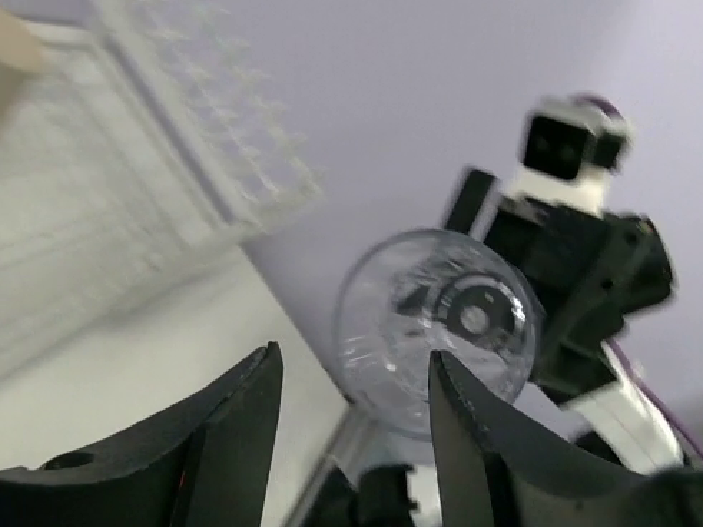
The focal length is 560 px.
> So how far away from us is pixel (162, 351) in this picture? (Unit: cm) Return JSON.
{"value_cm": 65.7}
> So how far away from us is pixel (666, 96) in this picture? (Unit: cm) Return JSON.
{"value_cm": 70.9}
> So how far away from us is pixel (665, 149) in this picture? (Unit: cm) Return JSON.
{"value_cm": 72.8}
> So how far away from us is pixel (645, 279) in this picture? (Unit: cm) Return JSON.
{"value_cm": 38.6}
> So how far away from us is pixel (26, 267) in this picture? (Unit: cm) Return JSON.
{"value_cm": 56.7}
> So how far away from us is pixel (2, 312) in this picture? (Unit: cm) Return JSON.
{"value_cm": 52.2}
